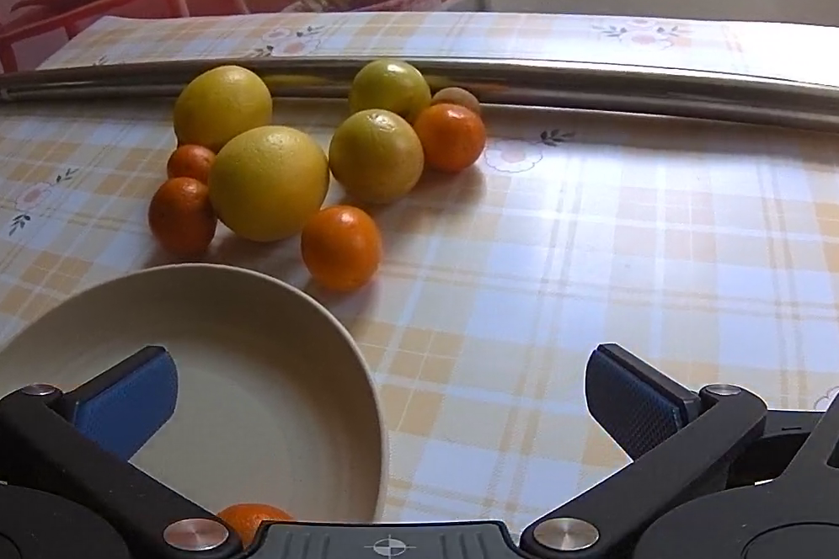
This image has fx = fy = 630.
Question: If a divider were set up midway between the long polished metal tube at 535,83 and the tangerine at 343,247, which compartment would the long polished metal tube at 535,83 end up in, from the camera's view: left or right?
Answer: right

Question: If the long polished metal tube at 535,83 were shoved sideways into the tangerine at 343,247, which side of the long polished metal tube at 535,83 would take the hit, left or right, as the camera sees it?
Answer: left

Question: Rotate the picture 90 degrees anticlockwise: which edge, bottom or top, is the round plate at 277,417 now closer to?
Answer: bottom

